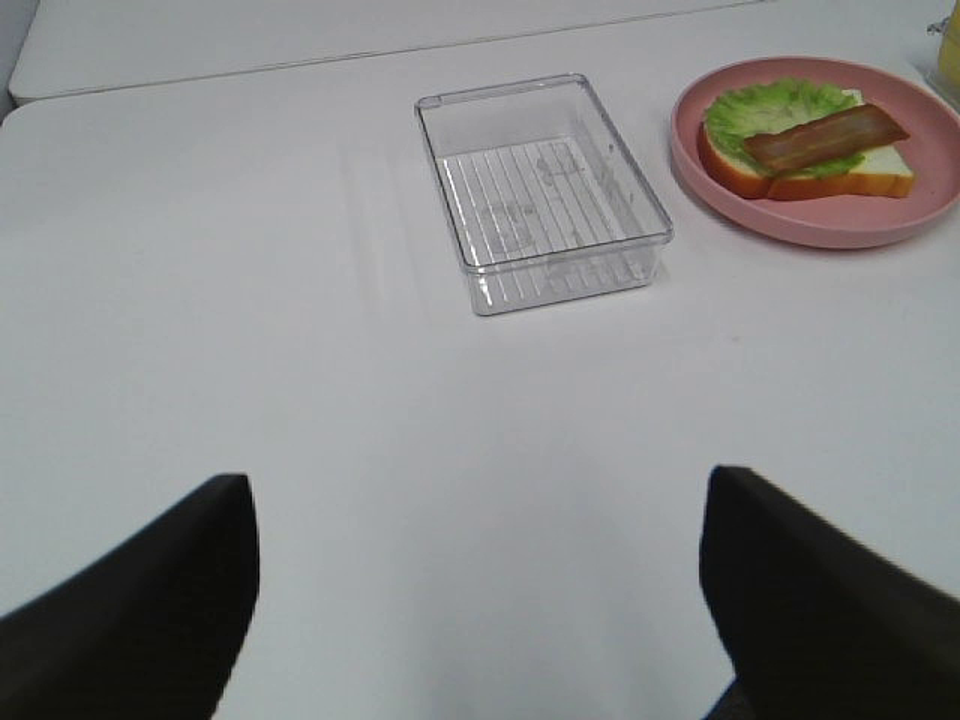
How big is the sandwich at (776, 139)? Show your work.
True span ≈ 14.8 cm
Endpoints: (698, 141), (907, 136)
Span in the image = √((907 − 698)² + (141 − 136)²) = 209 px
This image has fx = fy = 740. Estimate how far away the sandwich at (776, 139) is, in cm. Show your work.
Depth = focal length × true span ÷ span in the image = 740 × 14.8 ÷ 209 = 52.4 cm
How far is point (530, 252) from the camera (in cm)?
51.3
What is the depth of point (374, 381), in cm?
44.3
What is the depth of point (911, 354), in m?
0.45
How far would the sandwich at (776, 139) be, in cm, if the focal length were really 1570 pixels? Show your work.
Depth = focal length × true span ÷ span in the image = 1570 × 14.8 ÷ 209 = 111.2 cm
